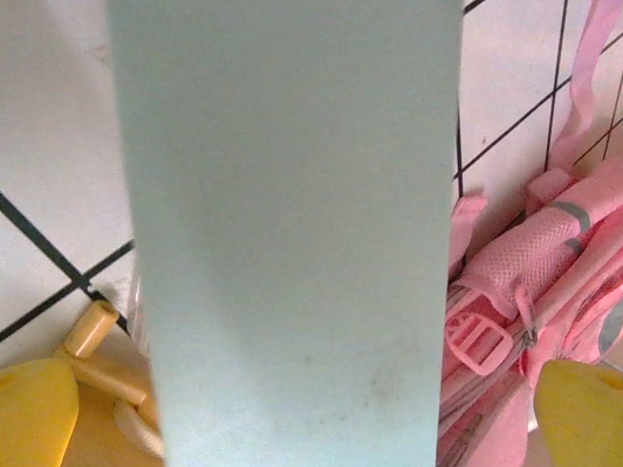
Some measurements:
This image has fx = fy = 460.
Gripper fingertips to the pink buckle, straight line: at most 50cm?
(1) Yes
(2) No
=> 1
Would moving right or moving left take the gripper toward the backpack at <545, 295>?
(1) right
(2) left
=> 1
